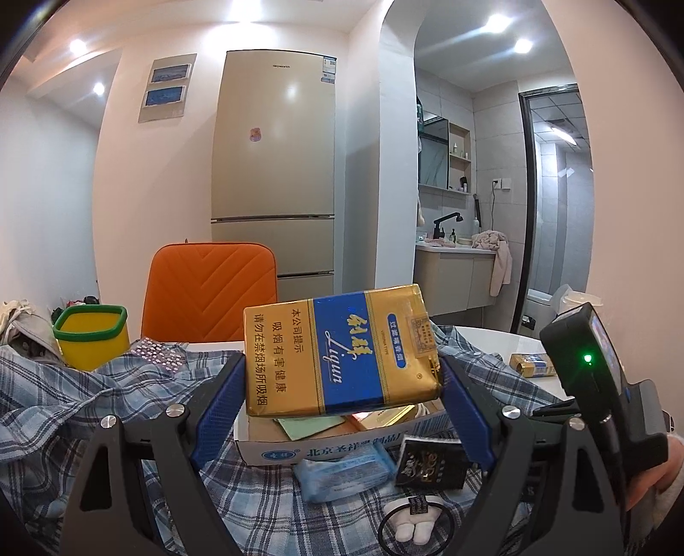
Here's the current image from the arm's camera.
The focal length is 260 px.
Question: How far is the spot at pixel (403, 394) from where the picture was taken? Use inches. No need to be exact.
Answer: Estimated at 4 inches.

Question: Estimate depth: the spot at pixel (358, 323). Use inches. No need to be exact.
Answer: It's about 5 inches away.

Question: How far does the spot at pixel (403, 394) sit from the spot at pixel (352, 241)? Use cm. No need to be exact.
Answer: The distance is about 150 centimeters.

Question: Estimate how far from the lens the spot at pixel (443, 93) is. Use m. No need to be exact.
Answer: The depth is 1.67 meters.

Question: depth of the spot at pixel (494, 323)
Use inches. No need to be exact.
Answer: The camera is 75 inches from the spot at pixel (494, 323).

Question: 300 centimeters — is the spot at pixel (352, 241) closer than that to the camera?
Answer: yes

